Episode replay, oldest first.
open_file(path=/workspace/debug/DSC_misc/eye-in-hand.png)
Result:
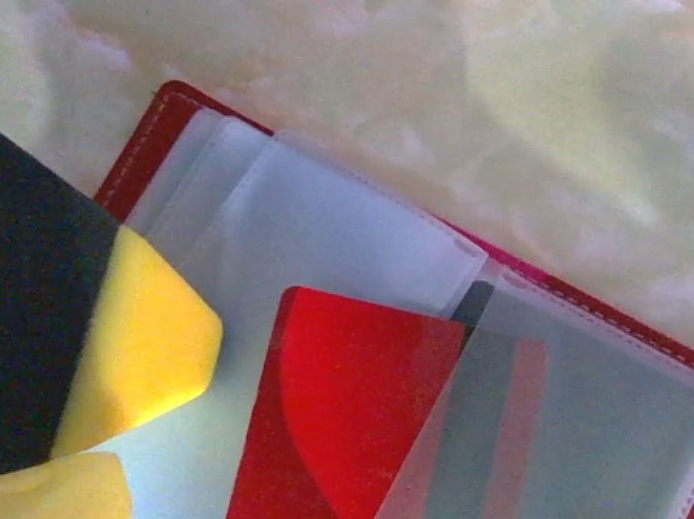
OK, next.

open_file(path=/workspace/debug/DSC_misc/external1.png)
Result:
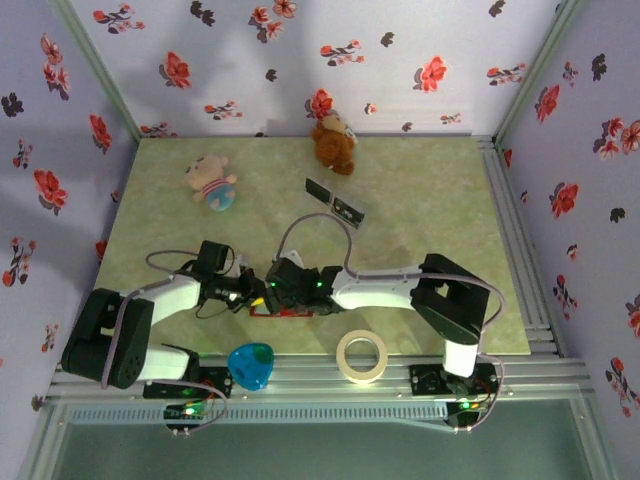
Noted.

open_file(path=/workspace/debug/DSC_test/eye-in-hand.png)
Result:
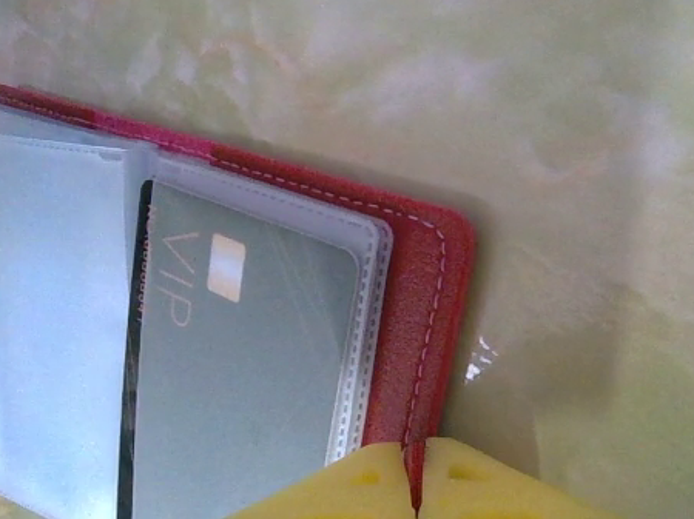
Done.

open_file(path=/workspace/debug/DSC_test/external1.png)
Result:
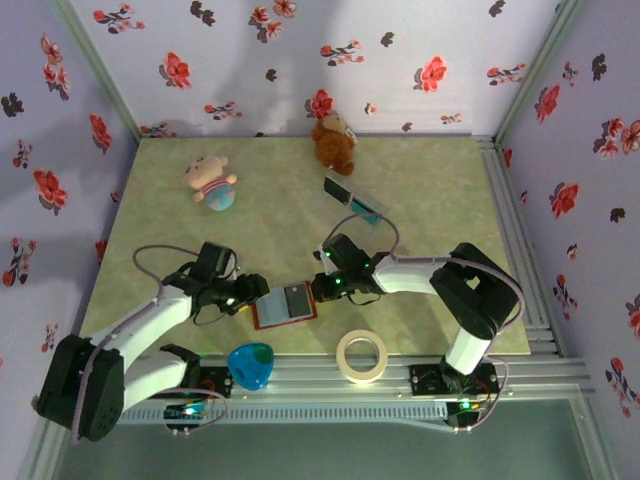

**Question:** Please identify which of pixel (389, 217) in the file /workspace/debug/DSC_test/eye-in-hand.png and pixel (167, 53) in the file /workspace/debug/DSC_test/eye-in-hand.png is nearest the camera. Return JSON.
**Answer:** {"result": "pixel (389, 217) in the file /workspace/debug/DSC_test/eye-in-hand.png"}

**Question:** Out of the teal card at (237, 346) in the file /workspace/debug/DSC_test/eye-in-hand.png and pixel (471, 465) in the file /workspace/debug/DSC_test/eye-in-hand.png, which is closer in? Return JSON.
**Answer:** {"result": "pixel (471, 465) in the file /workspace/debug/DSC_test/eye-in-hand.png"}

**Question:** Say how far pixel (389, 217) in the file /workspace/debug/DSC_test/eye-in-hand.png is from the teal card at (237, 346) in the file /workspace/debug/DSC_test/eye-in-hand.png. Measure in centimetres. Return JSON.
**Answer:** {"result_cm": 3.8}

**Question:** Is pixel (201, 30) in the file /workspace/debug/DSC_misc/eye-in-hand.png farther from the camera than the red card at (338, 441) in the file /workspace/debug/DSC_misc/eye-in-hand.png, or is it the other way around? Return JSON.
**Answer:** {"result": "pixel (201, 30) in the file /workspace/debug/DSC_misc/eye-in-hand.png"}

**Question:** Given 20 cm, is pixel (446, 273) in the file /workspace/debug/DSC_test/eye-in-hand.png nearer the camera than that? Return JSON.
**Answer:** {"result": true}

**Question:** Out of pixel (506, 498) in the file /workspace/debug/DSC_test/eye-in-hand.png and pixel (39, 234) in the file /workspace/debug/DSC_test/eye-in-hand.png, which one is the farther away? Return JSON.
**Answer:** {"result": "pixel (39, 234) in the file /workspace/debug/DSC_test/eye-in-hand.png"}

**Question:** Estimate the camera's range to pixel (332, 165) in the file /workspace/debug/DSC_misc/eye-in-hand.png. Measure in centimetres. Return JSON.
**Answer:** {"result_cm": 14.1}

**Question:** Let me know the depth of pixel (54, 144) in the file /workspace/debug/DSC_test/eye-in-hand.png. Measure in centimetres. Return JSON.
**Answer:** {"result_cm": 12.8}

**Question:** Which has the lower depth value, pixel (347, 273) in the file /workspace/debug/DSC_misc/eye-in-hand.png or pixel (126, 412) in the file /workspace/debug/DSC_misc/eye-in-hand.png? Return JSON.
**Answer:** {"result": "pixel (126, 412) in the file /workspace/debug/DSC_misc/eye-in-hand.png"}

